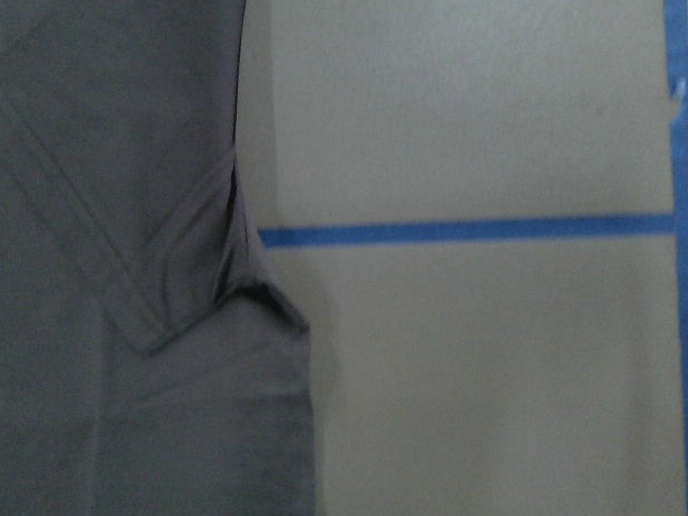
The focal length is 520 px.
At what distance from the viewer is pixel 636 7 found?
228 millimetres

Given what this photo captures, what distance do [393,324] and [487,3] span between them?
15.3 centimetres

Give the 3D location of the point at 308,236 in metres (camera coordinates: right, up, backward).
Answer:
(-0.017, 0.010, -0.245)

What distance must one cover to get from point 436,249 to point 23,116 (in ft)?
0.717

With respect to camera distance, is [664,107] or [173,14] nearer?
[664,107]

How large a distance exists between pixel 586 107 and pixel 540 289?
0.084 m

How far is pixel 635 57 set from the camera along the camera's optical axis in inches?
8.97

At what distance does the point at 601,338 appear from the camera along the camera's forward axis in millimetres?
229

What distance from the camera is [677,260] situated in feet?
0.738

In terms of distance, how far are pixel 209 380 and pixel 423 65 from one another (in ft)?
0.589

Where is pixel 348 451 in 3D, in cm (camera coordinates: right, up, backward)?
(0.2, -9.0, -24.2)

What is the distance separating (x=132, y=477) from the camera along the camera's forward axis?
0.252m

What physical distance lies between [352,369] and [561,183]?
0.126 metres

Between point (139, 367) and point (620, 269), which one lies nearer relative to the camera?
point (620, 269)

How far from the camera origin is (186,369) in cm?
24.9

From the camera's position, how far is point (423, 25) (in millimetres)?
240

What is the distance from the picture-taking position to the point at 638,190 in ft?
0.745

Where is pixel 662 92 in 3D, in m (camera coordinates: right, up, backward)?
(0.139, 0.072, -0.226)

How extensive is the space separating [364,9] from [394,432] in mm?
198

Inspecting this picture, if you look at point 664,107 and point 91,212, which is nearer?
point 664,107

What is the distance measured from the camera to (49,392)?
0.257 metres
